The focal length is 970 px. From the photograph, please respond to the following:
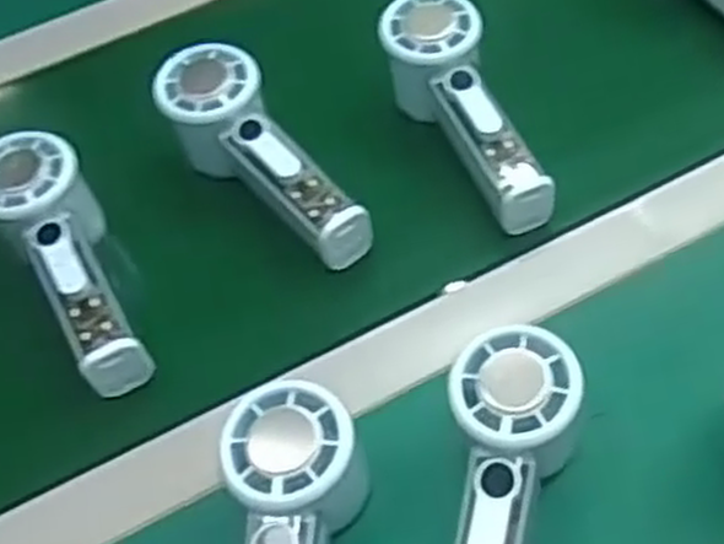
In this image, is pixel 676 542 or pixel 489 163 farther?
pixel 489 163

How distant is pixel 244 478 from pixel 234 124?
220 millimetres

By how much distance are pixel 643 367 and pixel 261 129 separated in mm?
247

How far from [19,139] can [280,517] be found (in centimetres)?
27.4

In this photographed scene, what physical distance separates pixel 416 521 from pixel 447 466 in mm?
30

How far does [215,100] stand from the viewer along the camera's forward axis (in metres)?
0.56

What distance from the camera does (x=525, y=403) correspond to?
16.17 inches

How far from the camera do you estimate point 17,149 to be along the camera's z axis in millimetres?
556

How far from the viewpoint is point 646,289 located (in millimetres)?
463

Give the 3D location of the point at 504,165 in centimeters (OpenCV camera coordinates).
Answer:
(7.8, -5.8, 52.3)

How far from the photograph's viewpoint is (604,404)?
46.3 centimetres

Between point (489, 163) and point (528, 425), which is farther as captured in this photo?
point (489, 163)

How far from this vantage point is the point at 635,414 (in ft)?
1.50

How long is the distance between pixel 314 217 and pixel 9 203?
0.16 meters

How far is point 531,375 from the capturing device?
416 millimetres

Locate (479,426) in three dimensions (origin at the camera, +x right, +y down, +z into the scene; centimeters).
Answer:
(5.0, 6.6, 41.0)

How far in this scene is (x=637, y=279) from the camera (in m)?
0.47

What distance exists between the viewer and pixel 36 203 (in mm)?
540

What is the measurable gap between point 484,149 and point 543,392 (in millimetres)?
170

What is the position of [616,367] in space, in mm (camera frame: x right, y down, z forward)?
(124, 47, 464)
